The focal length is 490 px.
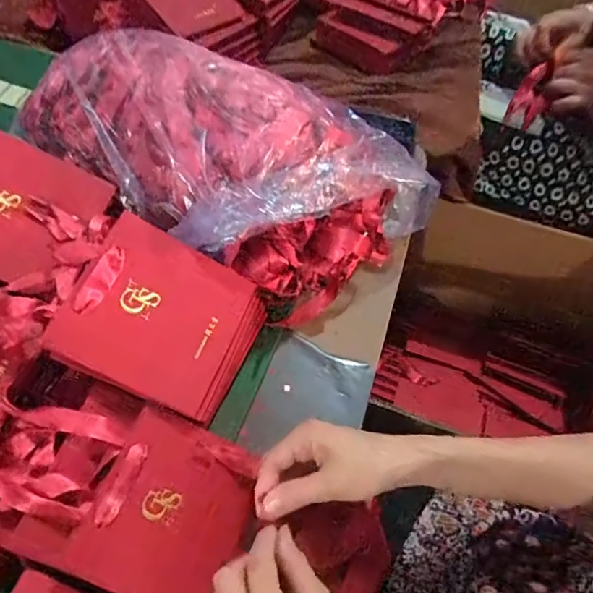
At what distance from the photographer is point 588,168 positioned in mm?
793

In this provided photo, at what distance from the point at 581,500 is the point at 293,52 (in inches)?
27.63

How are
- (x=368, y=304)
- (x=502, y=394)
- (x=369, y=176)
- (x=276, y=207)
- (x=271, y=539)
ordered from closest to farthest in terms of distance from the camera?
(x=271, y=539)
(x=276, y=207)
(x=369, y=176)
(x=368, y=304)
(x=502, y=394)

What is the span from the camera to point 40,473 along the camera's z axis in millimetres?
374

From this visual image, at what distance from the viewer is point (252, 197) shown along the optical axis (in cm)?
43.5

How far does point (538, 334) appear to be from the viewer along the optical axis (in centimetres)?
92.3

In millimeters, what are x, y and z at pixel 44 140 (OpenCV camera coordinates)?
(-280, -172, 545)

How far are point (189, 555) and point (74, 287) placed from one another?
24.2 cm

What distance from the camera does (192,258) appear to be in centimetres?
45.1

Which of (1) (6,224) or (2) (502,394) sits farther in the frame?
(2) (502,394)

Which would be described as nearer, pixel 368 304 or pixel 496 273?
pixel 368 304

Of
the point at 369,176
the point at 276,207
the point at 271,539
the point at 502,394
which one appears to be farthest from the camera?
the point at 502,394

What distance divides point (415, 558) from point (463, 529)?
0.201 feet

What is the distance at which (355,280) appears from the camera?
587mm

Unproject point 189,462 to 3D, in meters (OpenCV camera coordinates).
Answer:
(-0.092, 0.142, 0.411)

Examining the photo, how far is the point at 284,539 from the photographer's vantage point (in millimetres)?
359

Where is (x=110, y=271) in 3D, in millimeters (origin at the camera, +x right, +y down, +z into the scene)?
(-161, -21, 421)

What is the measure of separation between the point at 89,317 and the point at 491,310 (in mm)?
748

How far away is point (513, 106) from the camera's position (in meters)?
0.78

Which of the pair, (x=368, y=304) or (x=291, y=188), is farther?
(x=368, y=304)

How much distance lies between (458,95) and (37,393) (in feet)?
2.32

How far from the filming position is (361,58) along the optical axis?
769 millimetres

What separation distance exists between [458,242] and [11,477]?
2.354ft
